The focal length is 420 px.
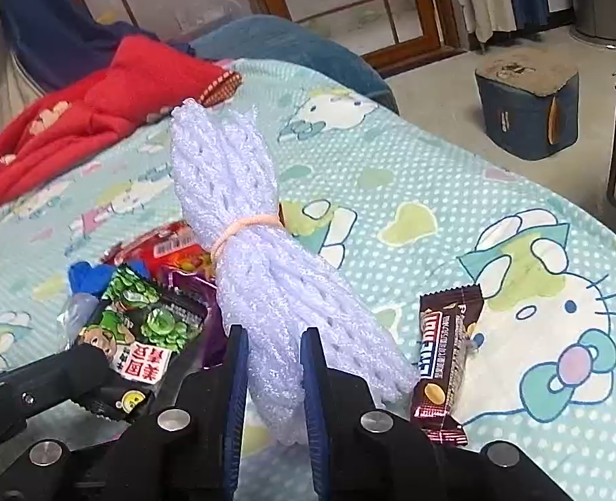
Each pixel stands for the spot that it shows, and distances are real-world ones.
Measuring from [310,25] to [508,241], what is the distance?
6.083ft

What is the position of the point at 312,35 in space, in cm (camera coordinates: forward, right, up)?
(100.1, 2.1, 56.8)

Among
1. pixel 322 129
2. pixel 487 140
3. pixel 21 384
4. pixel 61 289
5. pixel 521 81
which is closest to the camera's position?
pixel 21 384

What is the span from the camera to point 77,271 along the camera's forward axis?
24.0 cm

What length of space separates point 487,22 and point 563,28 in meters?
0.605

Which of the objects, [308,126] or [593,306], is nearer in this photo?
[593,306]

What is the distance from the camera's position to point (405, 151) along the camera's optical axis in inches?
11.35

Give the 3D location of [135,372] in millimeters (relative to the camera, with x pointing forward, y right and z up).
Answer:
(164, -74, -54)

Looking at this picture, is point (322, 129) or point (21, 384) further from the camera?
point (322, 129)

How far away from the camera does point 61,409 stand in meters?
0.201

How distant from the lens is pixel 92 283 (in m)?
0.219

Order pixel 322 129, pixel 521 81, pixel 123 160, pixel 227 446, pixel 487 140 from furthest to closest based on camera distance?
pixel 487 140
pixel 521 81
pixel 123 160
pixel 322 129
pixel 227 446

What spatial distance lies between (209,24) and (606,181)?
162.5cm

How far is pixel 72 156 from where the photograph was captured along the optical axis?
48.7 cm

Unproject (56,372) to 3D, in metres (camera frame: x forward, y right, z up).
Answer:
(0.135, -0.096, -0.048)

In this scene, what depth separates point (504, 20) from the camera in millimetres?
1573

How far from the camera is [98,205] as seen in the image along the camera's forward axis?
15.28 inches

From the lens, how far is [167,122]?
502 millimetres

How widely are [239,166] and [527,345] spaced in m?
0.139

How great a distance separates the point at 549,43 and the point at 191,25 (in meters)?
1.736

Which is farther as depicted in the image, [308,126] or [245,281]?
[308,126]

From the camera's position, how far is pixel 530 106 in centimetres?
97.8

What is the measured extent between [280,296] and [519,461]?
0.086m
